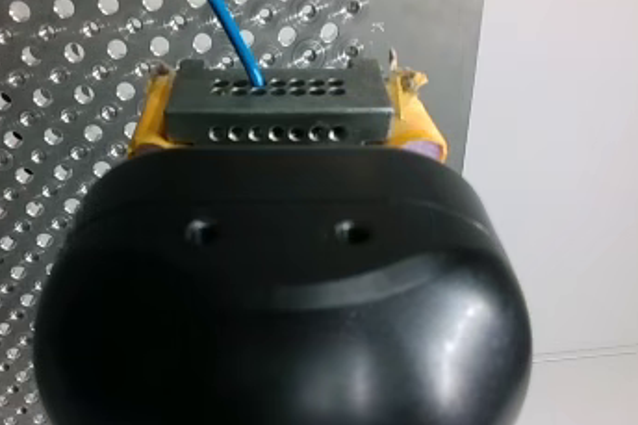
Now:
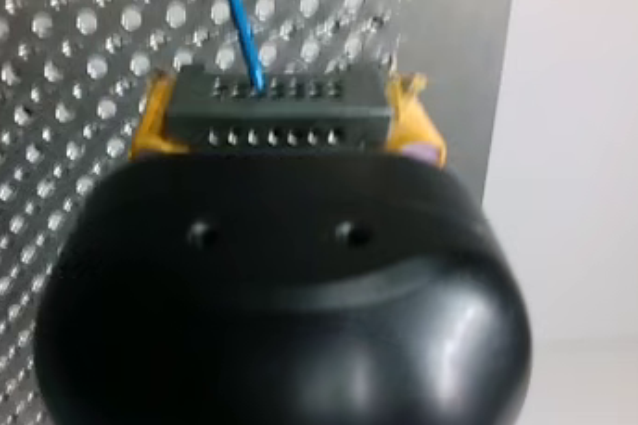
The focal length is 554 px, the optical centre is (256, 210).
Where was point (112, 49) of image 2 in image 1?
[89, 32]
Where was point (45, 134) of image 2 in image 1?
[23, 118]
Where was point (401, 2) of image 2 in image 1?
out of view
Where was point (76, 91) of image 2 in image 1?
[54, 75]
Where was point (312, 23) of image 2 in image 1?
[288, 7]
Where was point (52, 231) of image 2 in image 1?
[32, 215]
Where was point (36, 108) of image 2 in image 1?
[14, 92]
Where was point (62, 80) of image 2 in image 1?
[39, 64]
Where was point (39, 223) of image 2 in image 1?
[19, 207]
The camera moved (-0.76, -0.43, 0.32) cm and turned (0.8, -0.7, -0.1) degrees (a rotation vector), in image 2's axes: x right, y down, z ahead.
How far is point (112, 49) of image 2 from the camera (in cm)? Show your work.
Match in image 1: (89, 32)
Lens distortion: small
Corrected for the turn = (89, 32) rotated by (-0.8, 0.7, 0.1) degrees = (97, 41)
Shift in x = 97 − 112 = -15 px
Pixels from centre = 97 − 256 = -159 px
Depth = (focal length × move right − pixels from centre × move ahead) / shift = (554 × (-0.76) − (-159) × 0.32) / (-15) = (-421.04 − (-50.88)) / (-15) = -370.16 / (-15) = 24.7 cm
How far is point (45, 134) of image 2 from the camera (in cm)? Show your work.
Match in image 1: (23, 118)
Lens distortion: small
Corrected for the turn = (23, 118) rotated by (-0.8, 0.7, 0.1) degrees = (32, 126)
Shift in x = 32 − 45 = -13 px
Pixels from centre = 32 − 256 = -224 px
Depth = (focal length × move right − pixels from centre × move ahead) / shift = (554 × (-0.76) − (-224) × 0.32) / (-13) = (-421.04 − (-71.68)) / (-13) = -349.36 / (-13) = 26.9 cm
